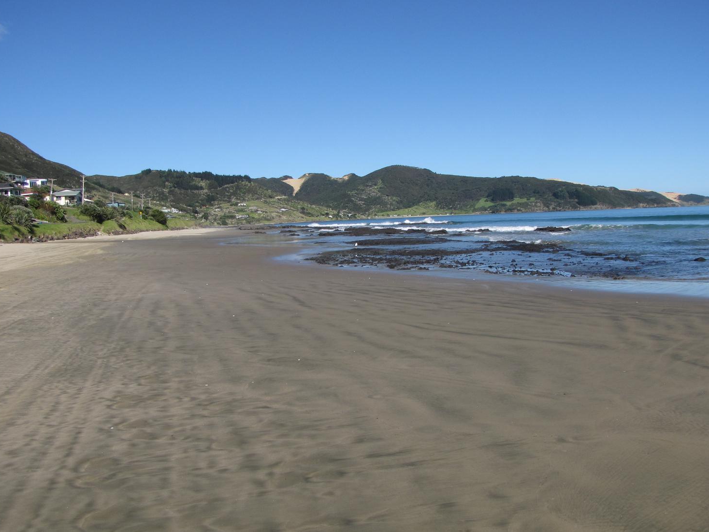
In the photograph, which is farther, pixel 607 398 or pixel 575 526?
pixel 607 398

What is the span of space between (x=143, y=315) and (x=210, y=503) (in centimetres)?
636

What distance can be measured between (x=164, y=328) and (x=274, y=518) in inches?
211

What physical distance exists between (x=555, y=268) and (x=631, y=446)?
45.2 feet

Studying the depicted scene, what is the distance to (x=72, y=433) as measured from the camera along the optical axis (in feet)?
12.3

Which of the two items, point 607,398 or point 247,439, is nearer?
point 247,439

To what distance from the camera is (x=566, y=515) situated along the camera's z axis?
105 inches

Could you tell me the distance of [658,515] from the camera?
8.75ft

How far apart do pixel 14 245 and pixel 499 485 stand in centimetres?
3284

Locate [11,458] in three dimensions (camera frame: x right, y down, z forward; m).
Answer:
(-2.36, 1.33, 3.36)

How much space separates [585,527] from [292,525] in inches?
61.3

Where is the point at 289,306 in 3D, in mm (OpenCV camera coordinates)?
(-1219, 771, 9170)

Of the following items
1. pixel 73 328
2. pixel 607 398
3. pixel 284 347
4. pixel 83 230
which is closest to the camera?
pixel 607 398

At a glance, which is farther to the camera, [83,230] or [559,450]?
[83,230]

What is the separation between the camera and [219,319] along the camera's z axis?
8.06 metres

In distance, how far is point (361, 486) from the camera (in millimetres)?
2967

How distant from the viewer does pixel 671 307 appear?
329 inches

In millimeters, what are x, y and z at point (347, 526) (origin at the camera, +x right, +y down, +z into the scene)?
(-36, 1394, 2609)

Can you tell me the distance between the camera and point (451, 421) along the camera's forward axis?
389 cm

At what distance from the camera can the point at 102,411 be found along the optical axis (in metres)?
4.16

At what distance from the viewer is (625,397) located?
169 inches

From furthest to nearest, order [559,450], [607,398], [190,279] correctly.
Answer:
[190,279] → [607,398] → [559,450]

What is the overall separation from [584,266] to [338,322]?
12.1 m
